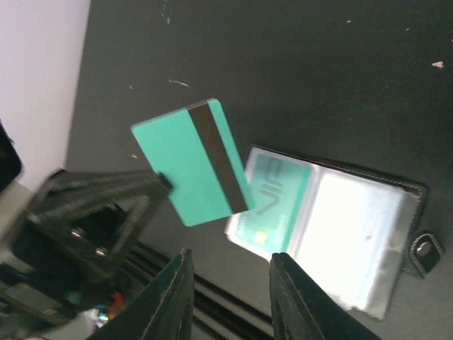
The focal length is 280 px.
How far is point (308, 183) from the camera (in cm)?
23.3
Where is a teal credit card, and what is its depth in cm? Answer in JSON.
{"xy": [279, 180], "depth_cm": 24.9}
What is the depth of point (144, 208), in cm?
18.3
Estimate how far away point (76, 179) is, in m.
0.186
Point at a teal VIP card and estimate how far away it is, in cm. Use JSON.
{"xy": [187, 145], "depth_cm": 16.7}
